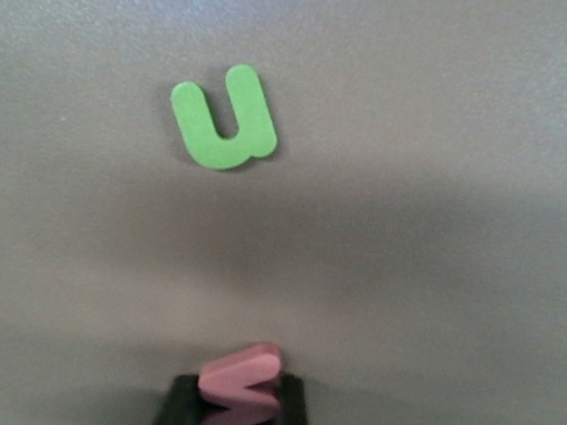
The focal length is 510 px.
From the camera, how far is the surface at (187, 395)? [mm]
145
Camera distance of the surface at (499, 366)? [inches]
6.3
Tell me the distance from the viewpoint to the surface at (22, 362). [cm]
15.0
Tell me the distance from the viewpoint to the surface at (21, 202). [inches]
5.5
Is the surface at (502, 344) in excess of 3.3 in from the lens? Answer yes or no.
yes
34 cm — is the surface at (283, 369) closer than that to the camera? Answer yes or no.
yes
